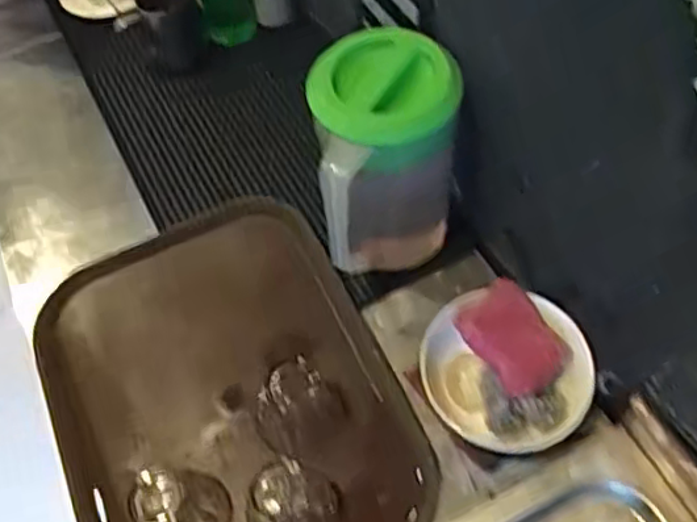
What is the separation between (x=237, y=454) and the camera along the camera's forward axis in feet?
2.40

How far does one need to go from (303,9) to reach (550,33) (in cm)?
32.9

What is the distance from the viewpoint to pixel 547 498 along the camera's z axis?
0.63 meters

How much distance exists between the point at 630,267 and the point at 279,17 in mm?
635

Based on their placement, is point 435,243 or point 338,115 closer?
point 338,115

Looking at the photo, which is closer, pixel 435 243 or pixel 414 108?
pixel 414 108

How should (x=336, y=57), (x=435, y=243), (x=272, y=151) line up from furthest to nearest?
1. (x=272, y=151)
2. (x=435, y=243)
3. (x=336, y=57)

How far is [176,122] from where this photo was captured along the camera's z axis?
1.01 meters

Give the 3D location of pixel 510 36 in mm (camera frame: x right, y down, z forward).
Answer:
(207, -286, 934)

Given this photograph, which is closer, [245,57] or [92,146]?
[92,146]

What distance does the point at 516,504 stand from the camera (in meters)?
0.63

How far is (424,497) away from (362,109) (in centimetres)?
33.6

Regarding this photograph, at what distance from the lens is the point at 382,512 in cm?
65.0

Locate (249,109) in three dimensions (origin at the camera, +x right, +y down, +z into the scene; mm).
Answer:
(-131, -199, 975)

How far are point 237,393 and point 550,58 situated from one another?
0.61m

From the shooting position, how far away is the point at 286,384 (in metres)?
0.67

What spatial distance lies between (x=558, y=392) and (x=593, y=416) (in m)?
0.06

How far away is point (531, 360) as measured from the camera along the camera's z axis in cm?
67.1

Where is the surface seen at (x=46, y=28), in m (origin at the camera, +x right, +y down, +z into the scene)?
(-0.425, -0.328, 1.049)

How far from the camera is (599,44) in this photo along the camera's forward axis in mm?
980

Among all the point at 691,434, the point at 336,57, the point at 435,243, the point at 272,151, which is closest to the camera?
the point at 691,434

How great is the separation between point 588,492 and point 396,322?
0.26 meters

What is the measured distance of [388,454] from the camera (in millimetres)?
683
